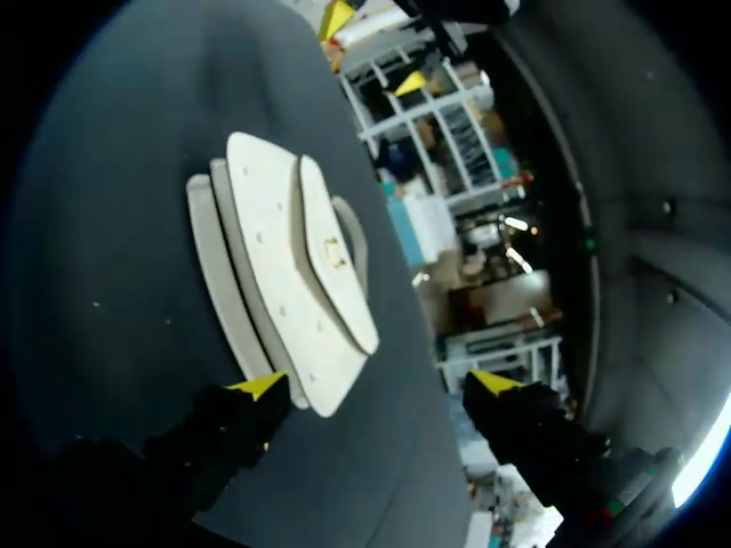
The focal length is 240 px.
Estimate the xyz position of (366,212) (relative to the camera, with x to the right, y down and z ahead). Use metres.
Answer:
(-0.019, -0.131, 0.434)

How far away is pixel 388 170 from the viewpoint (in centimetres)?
275.6

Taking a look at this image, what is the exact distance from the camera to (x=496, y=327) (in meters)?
3.095

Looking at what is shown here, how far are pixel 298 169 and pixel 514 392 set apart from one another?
0.209 m

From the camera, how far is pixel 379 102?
2.992 metres

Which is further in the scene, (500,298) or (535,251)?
(500,298)

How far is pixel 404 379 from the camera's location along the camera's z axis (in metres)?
0.413

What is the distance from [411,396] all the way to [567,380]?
13.761ft

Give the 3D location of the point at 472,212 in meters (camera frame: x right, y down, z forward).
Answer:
(1.335, -0.984, 3.086)

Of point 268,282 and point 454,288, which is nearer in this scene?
point 268,282

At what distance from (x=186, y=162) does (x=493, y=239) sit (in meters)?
4.206

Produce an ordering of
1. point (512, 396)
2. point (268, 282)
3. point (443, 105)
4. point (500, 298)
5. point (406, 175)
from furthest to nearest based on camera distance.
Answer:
point (500, 298) > point (406, 175) > point (443, 105) > point (268, 282) > point (512, 396)

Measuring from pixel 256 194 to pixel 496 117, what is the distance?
4235 millimetres

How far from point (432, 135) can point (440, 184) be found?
0.630 m

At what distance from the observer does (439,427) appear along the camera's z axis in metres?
0.530

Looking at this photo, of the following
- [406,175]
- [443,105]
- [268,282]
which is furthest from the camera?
[406,175]

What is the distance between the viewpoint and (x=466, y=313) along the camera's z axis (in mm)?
4282

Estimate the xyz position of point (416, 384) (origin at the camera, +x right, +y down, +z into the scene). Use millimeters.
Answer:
(81, 203, 456)

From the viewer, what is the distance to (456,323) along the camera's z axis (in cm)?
436.1

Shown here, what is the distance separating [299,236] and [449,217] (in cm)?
170.1

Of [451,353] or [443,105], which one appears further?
[451,353]

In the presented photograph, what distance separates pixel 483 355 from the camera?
291.9 centimetres

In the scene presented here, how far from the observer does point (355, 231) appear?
1.158ft
